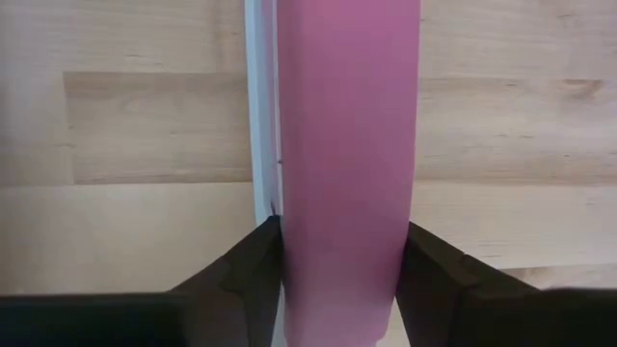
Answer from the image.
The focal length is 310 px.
Is the separation between the spot at pixel column 349, row 146 and the camera under 120 mm? Reply YES or NO.
Answer:
YES.
ok so the spot at pixel column 494, row 97 and the spot at pixel column 290, row 111, which one is further away from the camera in this shot
Reply in plain English.
Answer:
The spot at pixel column 494, row 97 is more distant.
Using depth, how far is the spot at pixel column 290, row 111 from the spot at pixel column 349, row 146? Give it in millimeters. Reply in plain English.
Answer:
15 mm or so.
Could you estimate how far the spot at pixel column 514, row 42 is from the camera? Give it in millimeters. Reply in plain English.
Answer:
About 143 mm from the camera.
